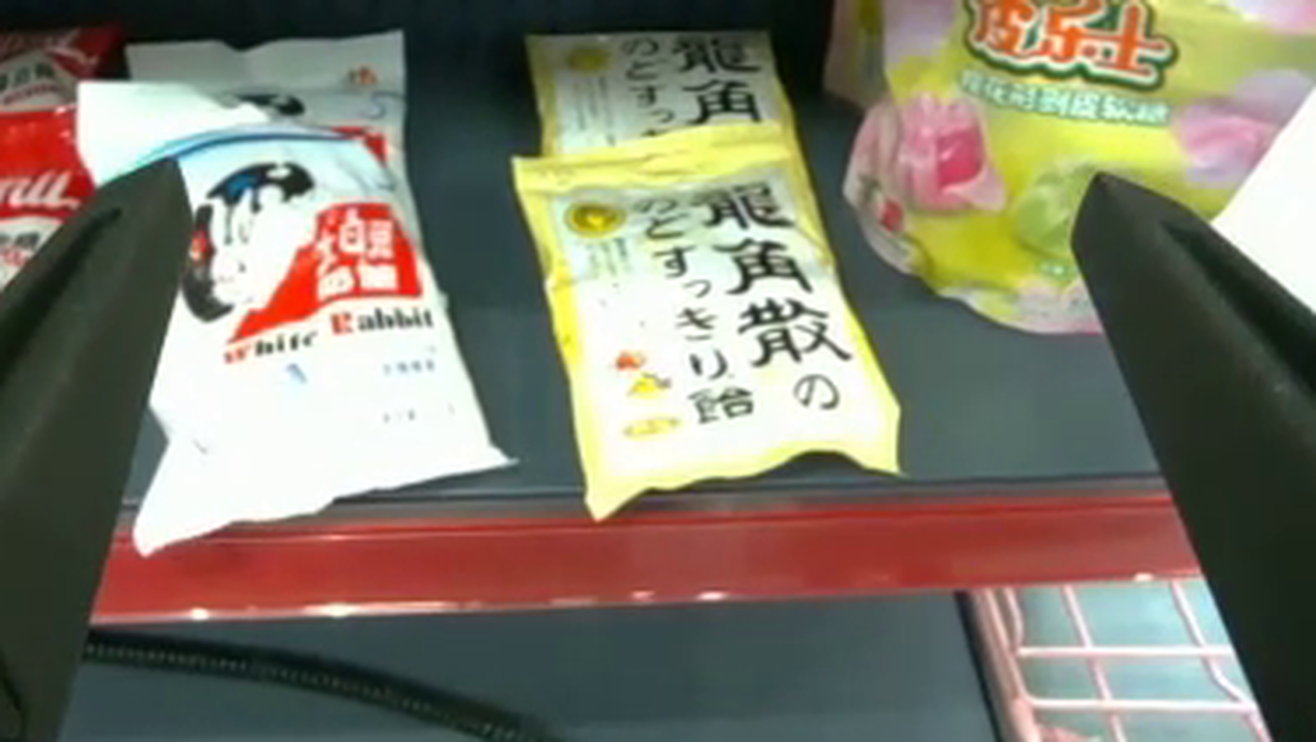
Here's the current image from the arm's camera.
Measure the width of the yellow bag at pixel (698, 327) from the image. No need to be exact.

113 mm

Between the pink-green bag at pixel (1065, 29) and the yellow bag at pixel (698, 327), how far is it? No need to be exact.

172 mm

